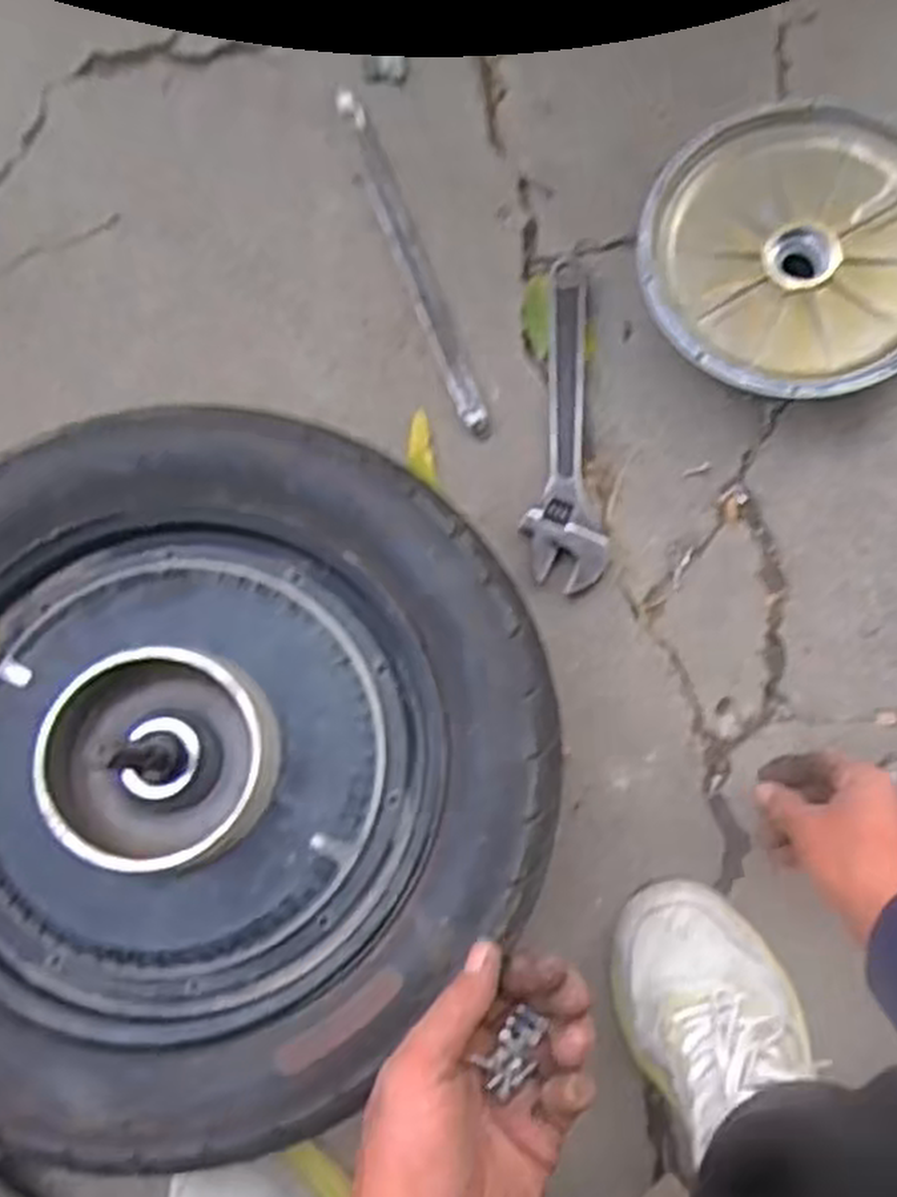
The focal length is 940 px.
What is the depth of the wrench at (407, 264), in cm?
69.0
